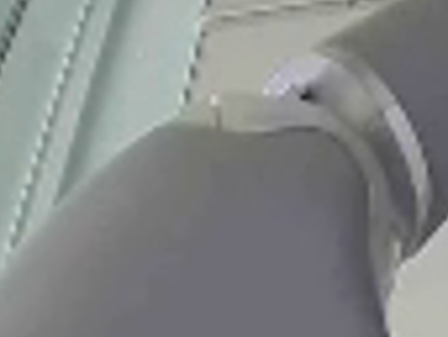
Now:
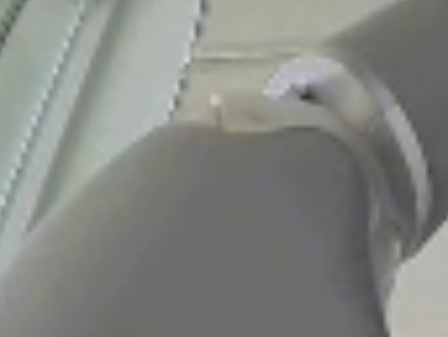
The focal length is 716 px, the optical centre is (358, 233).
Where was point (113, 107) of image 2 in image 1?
[129, 82]
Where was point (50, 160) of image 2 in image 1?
[71, 137]
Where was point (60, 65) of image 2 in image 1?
[75, 44]
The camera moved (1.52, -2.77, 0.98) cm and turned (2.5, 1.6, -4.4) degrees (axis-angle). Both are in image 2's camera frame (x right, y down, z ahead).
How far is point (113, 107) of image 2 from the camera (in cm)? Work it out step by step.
Same point in image 1: (129, 82)
Lens distortion: too large to triangulate
Estimated depth ≈ 172.0 cm
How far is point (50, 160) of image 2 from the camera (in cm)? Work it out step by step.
Same point in image 1: (71, 137)
Lens distortion: too large to triangulate
Estimated depth ≈ 171.4 cm
